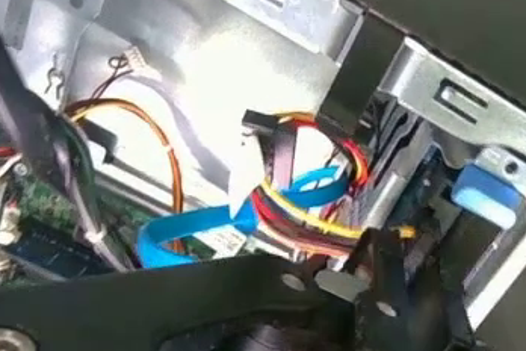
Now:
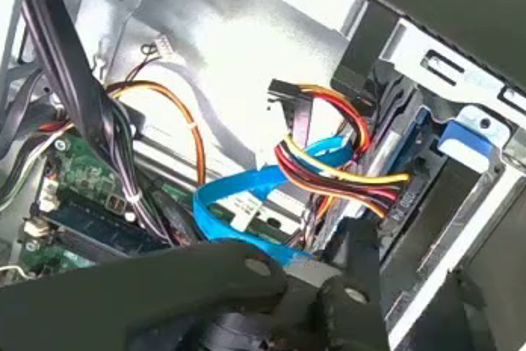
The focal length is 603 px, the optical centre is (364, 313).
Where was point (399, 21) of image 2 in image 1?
[404, 42]
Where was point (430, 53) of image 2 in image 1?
[443, 83]
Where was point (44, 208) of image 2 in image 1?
[2, 240]
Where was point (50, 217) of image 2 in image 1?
[9, 250]
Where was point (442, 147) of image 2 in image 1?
[456, 197]
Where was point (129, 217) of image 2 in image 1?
[96, 251]
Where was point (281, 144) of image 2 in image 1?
[258, 189]
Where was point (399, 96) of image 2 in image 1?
[403, 121]
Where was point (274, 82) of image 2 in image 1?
[248, 113]
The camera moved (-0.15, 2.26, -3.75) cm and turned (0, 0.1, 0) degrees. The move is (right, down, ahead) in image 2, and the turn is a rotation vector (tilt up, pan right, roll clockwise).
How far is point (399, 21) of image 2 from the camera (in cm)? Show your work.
Match in image 1: (404, 42)
Lens distortion: small
With the camera's turn undone = (404, 42) rotated by (0, -0.1, 0) degrees = (403, 42)
Disparity in y = 42 - 21 = 21 px
Pixels from centre = 42 - 313 = -271 px
Depth = (focal length × move down - pixels from centre × move ahead) / disparity = (603 × 2.26 - (-271) × (-3.75)) / 21 = (1362.78 - 1016.25) / 21 = 346.53 / 21 = 16.5 cm
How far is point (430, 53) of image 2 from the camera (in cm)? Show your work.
Match in image 1: (443, 83)
Lens distortion: small
With the camera's turn undone = (443, 83) rotated by (0, -0.1, 0) degrees = (442, 83)
Disparity in y = 83 - 53 = 30 px
Pixels from centre = 83 - 313 = -230 px
Depth = (focal length × move down - pixels from centre × move ahead) / disparity = (603 × 2.26 - (-230) × (-3.75)) / 30 = (1362.78 - 862.5) / 30 = 500.28 / 30 = 16.7 cm
